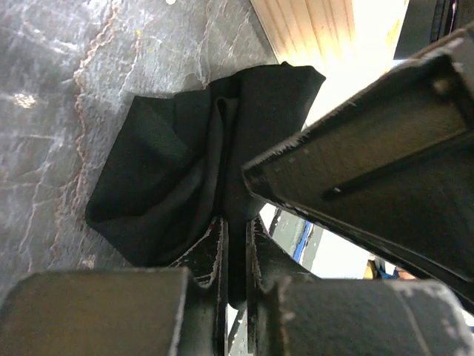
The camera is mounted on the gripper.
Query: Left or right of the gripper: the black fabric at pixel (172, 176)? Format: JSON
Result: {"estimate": "left"}
